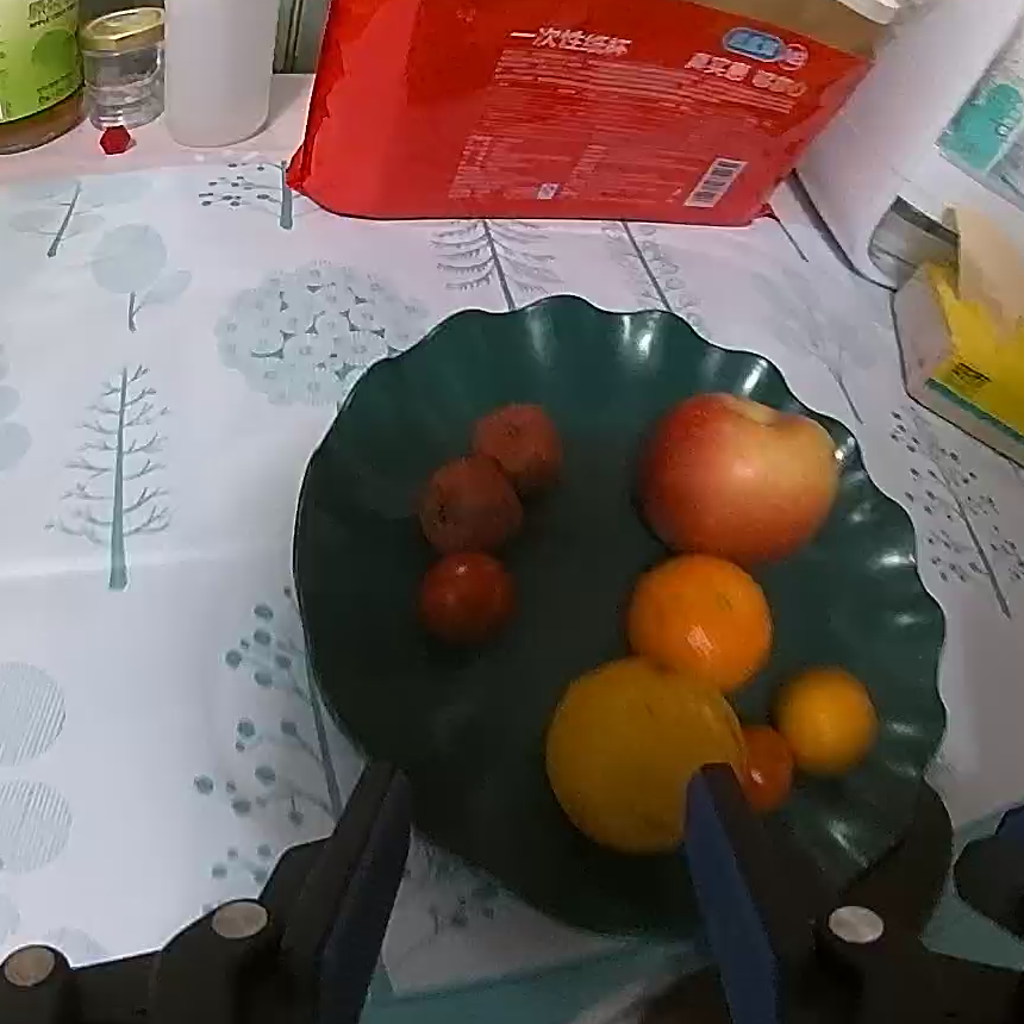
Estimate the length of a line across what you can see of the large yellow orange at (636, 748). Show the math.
Real size ≈ 4.9 cm
Edge pixels: (574, 824), (692, 681)
Size in pixels = √((692 - 574)² + (824 - 681)²) = 185 px
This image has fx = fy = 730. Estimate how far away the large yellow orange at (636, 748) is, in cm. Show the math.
Distance = focal length × real size / size in pixels = 730 × 4.9 / 185 = 19.3 cm
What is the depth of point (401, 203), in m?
0.307
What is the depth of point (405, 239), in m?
0.315
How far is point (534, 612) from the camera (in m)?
0.238
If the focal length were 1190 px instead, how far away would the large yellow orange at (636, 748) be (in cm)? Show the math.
Distance = focal length × real size / size in pixels = 1190 × 4.9 / 185 = 31.5 cm
